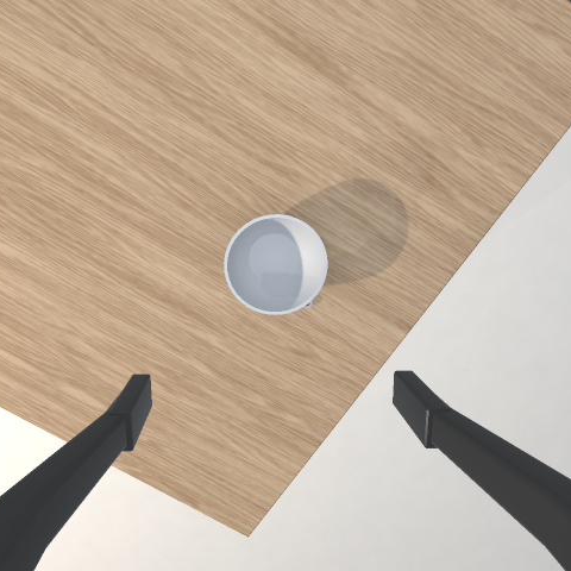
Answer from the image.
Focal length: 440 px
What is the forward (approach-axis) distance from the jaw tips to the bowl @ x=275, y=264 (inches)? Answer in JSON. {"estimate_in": 10.3}
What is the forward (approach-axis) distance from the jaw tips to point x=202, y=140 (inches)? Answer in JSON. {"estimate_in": 10.2}
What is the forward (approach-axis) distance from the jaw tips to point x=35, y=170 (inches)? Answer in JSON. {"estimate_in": 10.5}
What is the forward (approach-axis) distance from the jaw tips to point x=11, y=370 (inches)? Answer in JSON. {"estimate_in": 11.3}
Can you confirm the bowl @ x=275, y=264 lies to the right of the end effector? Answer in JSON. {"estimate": true}
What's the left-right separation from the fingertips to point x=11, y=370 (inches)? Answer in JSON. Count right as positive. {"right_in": -10.2}
